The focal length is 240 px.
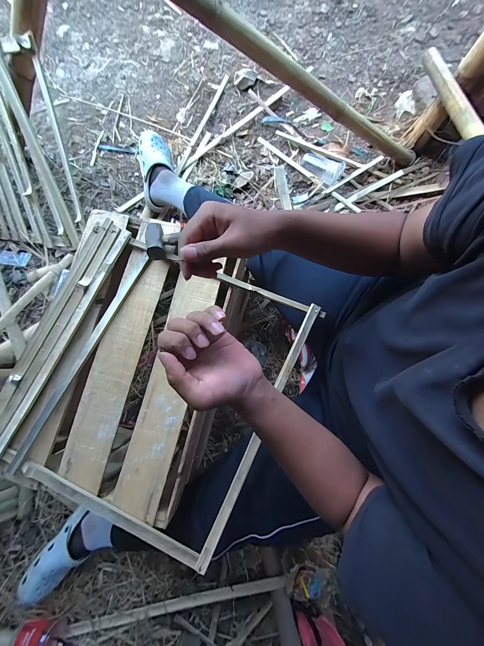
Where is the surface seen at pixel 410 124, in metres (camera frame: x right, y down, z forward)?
(0.621, -0.731, 0.898)

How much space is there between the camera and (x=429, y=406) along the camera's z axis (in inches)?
8.34

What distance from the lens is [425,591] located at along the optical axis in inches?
7.85

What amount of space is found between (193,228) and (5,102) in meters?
0.825

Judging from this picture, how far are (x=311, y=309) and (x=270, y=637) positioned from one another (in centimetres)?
95.8

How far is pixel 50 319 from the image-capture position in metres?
0.504

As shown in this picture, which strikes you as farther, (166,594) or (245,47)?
(166,594)

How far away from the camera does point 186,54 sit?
1019mm

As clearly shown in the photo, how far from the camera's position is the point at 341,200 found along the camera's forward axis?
34.18 inches

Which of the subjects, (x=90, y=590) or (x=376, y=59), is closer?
(x=90, y=590)

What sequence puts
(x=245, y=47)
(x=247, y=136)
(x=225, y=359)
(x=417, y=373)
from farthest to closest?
(x=247, y=136) → (x=245, y=47) → (x=225, y=359) → (x=417, y=373)

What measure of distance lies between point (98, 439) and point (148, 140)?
0.930 m

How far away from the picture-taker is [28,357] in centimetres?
49.3

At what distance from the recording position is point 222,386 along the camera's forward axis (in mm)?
253

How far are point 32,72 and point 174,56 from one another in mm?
648

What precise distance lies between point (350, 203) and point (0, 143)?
1.118m

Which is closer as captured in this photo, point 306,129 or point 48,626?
point 48,626

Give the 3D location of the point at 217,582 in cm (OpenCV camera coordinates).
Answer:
(-7.2, 75.7, 70.9)

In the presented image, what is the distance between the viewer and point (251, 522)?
471 millimetres

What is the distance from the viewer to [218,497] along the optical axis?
0.525 metres

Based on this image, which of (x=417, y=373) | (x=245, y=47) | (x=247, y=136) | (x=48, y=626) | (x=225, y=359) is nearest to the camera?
(x=417, y=373)

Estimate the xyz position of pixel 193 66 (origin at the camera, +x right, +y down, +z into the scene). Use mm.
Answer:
(-201, -1057, 1003)

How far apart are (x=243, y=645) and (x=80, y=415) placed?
0.837 meters
